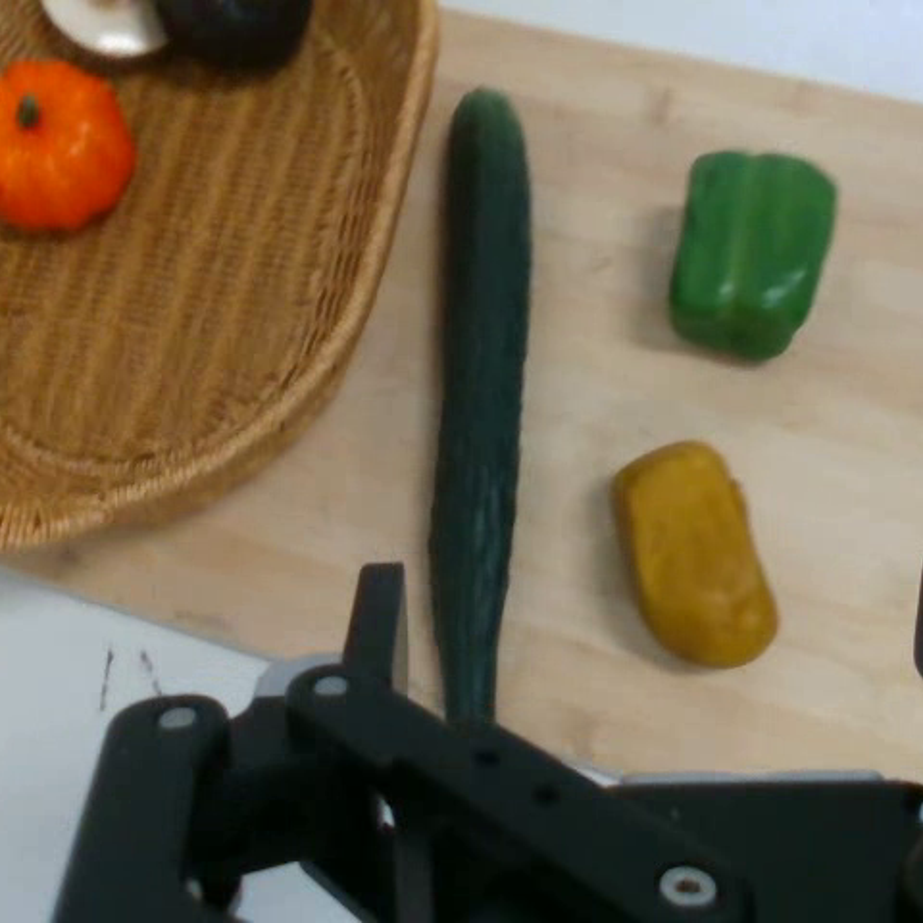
[INFO] the pepper seen at column 762, row 210 overall length: 86 mm
[INFO] the pepper seen at column 762, row 210 aperture needed: 58 mm
[INFO] the board distance to camera: 514 mm
[INFO] the board seen at column 860, row 441–the basket seen at column 91, row 379 distance: 353 mm
